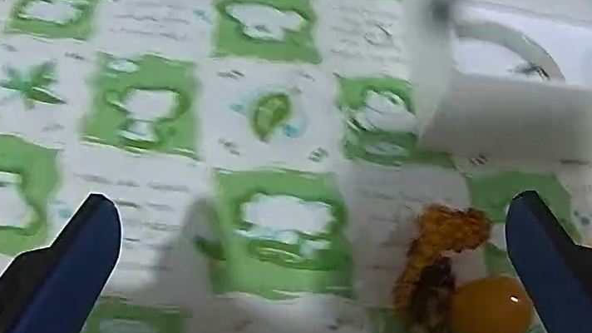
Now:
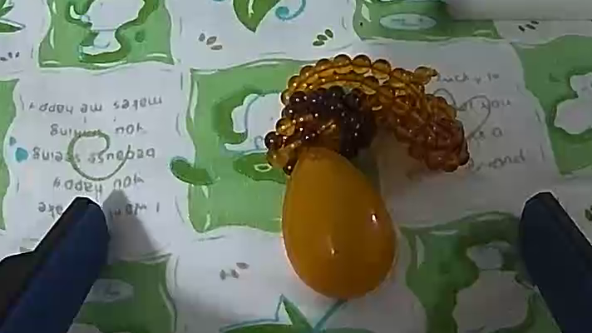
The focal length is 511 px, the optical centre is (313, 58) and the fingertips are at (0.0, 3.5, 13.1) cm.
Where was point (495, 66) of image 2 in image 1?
[448, 191]
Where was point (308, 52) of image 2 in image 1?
[306, 165]
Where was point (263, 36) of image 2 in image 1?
[271, 147]
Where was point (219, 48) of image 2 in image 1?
[236, 153]
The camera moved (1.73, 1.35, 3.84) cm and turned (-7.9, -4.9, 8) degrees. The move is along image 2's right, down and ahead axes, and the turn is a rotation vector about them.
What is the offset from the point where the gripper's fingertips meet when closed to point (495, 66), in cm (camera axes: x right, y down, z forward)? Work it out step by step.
Same point in image 1: (448, 191)
Lens distortion: too large to triangulate
Depth by eye ≈ 13.7 cm
Right of the camera ≈ 5.1 cm
Down from the camera ≈ 0.2 cm
From the fingertips = (right, down, depth) − fingertips = (5.1, 0.2, 13.7) − (0.0, 3.5, 13.1) = (5.1, -3.3, 0.6) cm
Would closing now pinch that exact spot? no
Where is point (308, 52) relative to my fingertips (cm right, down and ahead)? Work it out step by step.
Same point in image 1: (306, 165)
Lens distortion: small
Without the rotation = (306, 165) rotated by (7.9, 4.9, -8) degrees = (359, 90)
Parallax in x = 359 − 308 = 51 px
Pixels from centre = 359 − 313 = 46 px
Depth = (focal length × move right − pixels from centre × move ahead) ÷ parallax = (511 × 1.73 − 46 × 3.84) ÷ 51 = (884.03 − 176.64) ÷ 51 = 707.39 ÷ 51 = 13.9 cm
Right of the camera = (x − centre x) × depth ÷ focal length = (308 − 313) × 13.9 ÷ 511 = -0.1 cm
Down from the camera = (y − centre y) × depth ÷ focal length = (52 − 58) × 13.9 ÷ 511 = -0.2 cm
From the fingertips = (right, down, depth) − fingertips = (-0.1, -0.2, 13.9) − (0.0, 3.5, 13.1) = (-0.1, -3.7, 0.8) cm
Would closing now pinch that exact spot? no
